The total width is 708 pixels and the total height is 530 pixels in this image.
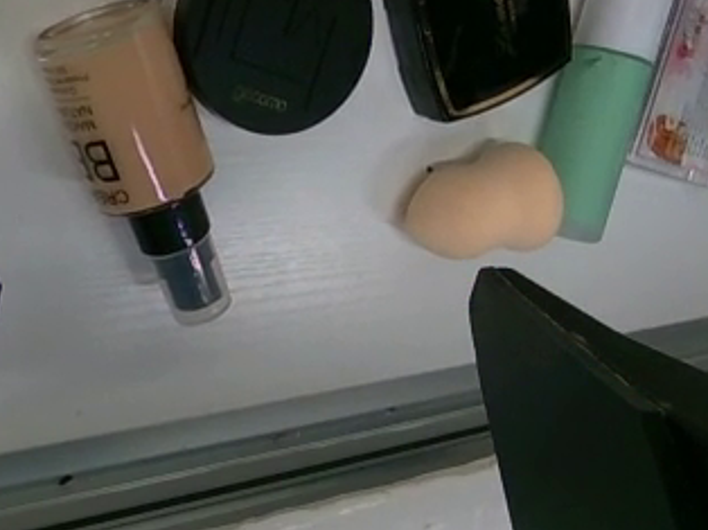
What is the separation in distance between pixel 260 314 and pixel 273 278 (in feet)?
0.044

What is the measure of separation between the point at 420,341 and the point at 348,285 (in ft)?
0.150

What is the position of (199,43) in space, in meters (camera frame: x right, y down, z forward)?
(-0.043, -0.061, 0.237)

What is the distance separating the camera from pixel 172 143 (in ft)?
0.770

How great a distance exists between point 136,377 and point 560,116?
0.617 ft

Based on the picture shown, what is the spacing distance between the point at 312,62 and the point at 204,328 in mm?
98

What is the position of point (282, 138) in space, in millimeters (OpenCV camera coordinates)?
(-24, -42, 292)

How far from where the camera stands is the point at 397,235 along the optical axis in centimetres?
33.1

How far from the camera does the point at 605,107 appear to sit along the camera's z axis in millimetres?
340

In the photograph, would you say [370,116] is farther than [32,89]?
Yes

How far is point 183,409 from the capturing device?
0.997ft

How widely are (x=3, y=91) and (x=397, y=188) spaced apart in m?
0.145

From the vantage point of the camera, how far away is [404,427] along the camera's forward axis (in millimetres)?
370

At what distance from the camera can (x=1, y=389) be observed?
265mm

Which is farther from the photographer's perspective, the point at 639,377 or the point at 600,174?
the point at 600,174

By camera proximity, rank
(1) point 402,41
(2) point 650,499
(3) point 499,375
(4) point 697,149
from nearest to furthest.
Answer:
1. (2) point 650,499
2. (3) point 499,375
3. (1) point 402,41
4. (4) point 697,149

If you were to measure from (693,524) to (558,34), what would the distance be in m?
0.269

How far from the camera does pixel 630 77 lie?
33.6 cm

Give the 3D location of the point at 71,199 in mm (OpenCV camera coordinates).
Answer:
(-85, -20, 258)

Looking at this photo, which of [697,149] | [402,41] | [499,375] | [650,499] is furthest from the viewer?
[697,149]

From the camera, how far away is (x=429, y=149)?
327 millimetres

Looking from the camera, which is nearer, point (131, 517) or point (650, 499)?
point (650, 499)

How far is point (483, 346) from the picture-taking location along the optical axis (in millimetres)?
148
